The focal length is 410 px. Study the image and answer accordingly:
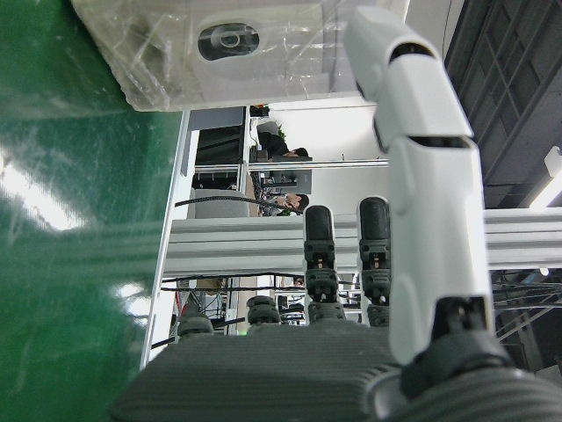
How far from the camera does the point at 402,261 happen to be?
0.290 feet

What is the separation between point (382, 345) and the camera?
108 millimetres

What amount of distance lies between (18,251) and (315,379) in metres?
0.106

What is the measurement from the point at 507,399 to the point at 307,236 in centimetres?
16.1

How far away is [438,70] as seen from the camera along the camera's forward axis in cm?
9.8

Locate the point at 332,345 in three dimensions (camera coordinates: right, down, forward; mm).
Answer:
(13, 35, 109)

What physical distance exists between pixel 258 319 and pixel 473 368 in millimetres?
155

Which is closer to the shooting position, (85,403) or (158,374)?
(158,374)

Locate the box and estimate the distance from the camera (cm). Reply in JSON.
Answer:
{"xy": [219, 44], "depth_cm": 20.3}

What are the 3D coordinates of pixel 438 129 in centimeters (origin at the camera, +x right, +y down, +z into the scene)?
(3.4, -1.8, 8.9)

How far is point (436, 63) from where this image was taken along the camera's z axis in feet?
0.325

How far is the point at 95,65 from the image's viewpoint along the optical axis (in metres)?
0.193

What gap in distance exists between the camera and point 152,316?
0.927 feet

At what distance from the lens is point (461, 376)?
80 millimetres

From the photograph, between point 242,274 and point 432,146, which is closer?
point 432,146

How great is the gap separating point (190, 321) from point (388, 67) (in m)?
0.154

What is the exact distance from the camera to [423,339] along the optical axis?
8.2 centimetres

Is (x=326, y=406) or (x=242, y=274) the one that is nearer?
(x=326, y=406)
